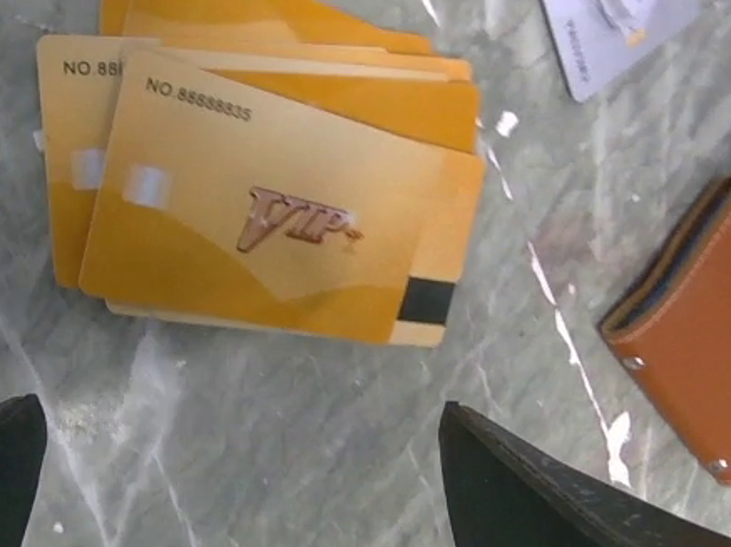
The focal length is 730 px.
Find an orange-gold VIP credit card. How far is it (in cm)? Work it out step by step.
Location: (253, 231)
Edge pixels: (232, 320), (295, 103)
Span in the image = √((295 − 232)² + (320 − 103)²) = 226 px
Real span ≈ 5.4 cm
Distance from the camera = focal length × real span ÷ span in the image = 730 × 5.4 ÷ 226 = 17.4 cm
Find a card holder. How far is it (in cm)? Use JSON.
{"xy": [726, 327], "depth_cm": 24.7}
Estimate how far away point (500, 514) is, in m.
0.111
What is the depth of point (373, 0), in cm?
17.9
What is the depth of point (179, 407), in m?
0.188
